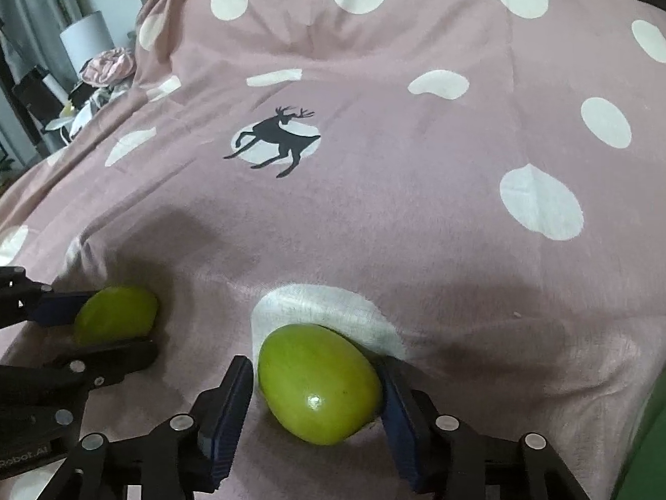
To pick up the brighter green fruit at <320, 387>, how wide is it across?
3.5 cm.

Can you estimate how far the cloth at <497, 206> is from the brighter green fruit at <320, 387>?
15.4 cm.

